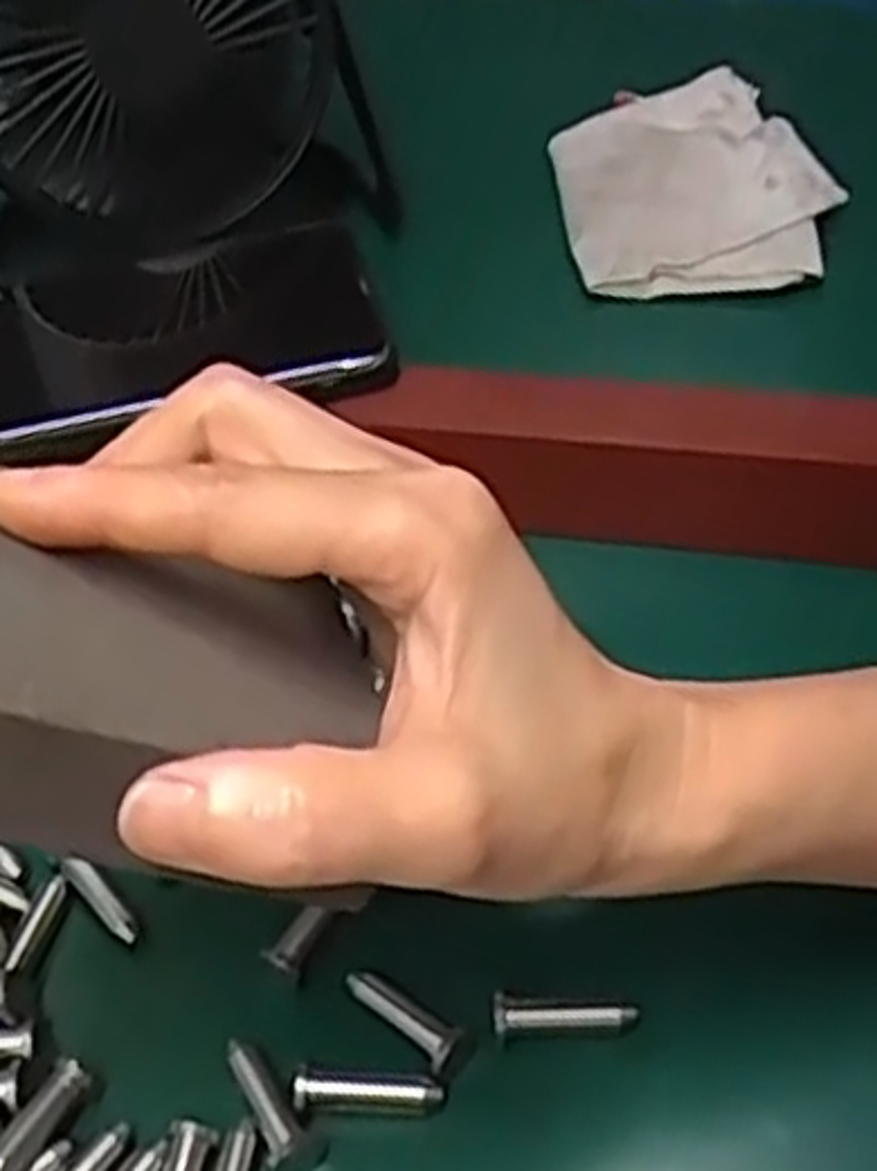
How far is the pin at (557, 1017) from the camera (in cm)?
30.1
